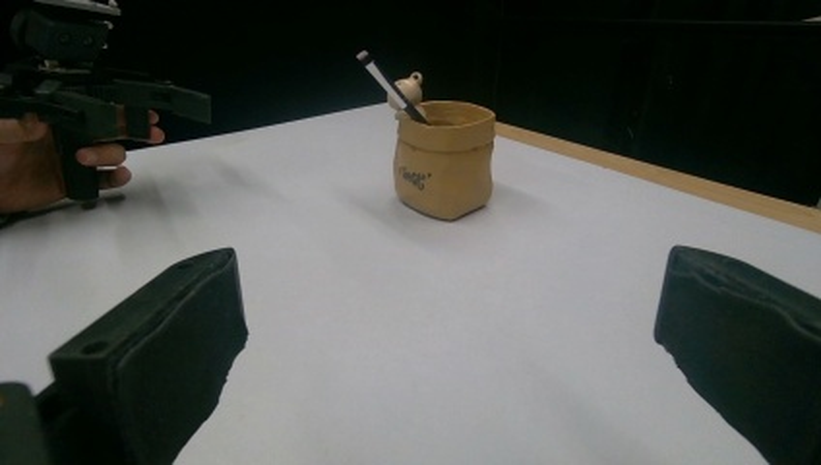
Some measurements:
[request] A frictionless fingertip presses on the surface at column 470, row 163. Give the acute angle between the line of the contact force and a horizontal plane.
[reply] Approximately 0 degrees.
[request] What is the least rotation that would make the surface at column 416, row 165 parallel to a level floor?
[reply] Approximately 89 degrees.
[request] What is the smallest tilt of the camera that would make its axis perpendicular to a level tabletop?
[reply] Approximately 61 degrees.
